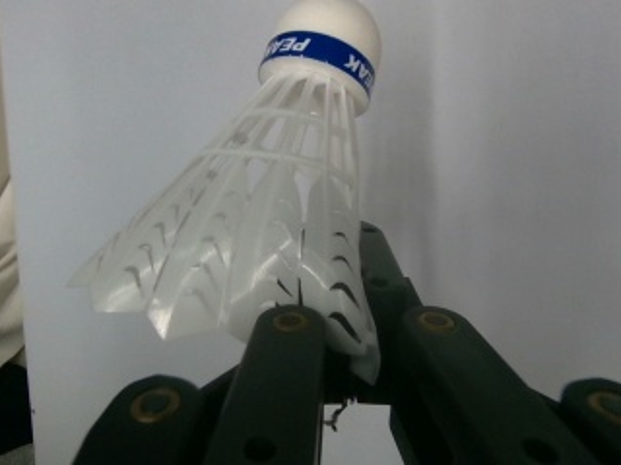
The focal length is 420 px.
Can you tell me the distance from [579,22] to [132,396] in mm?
188

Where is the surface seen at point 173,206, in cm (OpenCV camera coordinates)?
(-2.4, -0.5, 7.4)

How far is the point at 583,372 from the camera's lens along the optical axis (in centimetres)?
16.6

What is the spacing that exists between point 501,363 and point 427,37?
140 millimetres

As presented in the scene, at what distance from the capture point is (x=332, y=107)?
0.072 meters

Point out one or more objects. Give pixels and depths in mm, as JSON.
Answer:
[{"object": "shuttlecock", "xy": [274, 221], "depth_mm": 74}]

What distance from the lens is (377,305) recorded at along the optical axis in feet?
0.264

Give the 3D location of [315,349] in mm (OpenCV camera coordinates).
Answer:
(1, 18, 64)

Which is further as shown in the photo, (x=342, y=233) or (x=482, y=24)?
(x=482, y=24)

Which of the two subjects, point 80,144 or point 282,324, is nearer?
point 282,324

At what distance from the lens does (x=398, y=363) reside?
73mm

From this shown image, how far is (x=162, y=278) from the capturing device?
2.83 inches

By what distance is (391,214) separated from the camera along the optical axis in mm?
170

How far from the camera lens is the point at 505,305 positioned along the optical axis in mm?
167

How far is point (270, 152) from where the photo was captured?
0.236 ft

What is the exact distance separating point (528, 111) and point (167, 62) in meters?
0.146

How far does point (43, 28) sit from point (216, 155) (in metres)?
0.167
